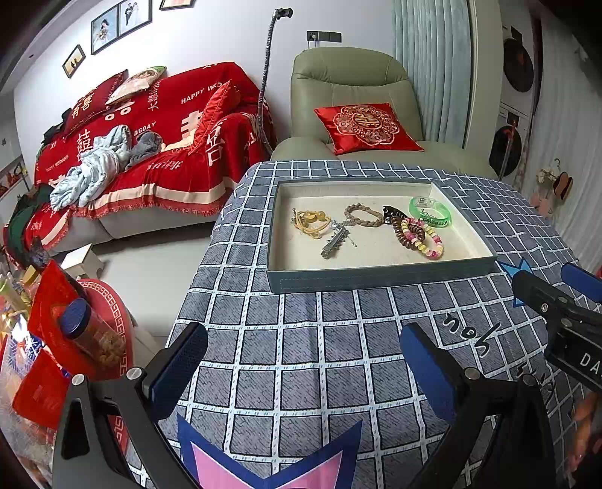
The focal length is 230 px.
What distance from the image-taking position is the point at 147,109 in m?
1.072

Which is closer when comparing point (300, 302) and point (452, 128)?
point (300, 302)

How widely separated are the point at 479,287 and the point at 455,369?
23.5 cm

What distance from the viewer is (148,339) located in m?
0.507

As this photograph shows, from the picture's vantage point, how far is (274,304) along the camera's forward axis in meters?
0.239

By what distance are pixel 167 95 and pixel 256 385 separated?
171.9cm

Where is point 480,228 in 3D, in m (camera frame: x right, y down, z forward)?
(0.312, -0.052, 0.321)

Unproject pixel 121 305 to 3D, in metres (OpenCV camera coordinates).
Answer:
(-0.483, 0.127, 0.467)

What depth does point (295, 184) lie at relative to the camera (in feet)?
1.239

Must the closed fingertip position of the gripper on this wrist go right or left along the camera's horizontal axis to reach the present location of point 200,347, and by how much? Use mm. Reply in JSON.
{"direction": "left", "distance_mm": 49}

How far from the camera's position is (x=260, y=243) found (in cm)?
31.5

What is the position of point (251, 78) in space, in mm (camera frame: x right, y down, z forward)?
(-368, -1269, 1254)

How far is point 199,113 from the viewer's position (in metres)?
1.150

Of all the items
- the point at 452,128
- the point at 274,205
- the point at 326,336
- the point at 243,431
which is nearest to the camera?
the point at 243,431

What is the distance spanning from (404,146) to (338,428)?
1.043 m

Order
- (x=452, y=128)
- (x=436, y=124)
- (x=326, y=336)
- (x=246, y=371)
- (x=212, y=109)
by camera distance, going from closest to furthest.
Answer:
(x=246, y=371) < (x=326, y=336) < (x=212, y=109) < (x=452, y=128) < (x=436, y=124)

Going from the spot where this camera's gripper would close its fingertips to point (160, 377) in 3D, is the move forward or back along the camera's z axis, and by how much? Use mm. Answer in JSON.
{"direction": "back", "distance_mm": 67}

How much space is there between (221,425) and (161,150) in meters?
1.532

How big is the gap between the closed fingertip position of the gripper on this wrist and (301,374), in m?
0.082

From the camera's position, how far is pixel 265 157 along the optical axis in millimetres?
866

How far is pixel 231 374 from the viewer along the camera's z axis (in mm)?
182

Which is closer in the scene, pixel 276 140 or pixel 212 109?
pixel 212 109

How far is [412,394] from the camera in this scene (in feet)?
0.512

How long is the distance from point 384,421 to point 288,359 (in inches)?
3.93

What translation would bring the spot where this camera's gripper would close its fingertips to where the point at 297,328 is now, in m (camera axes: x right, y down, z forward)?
(-0.006, 0.034, 0.084)

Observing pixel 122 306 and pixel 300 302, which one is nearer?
pixel 300 302

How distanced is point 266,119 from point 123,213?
100.2cm
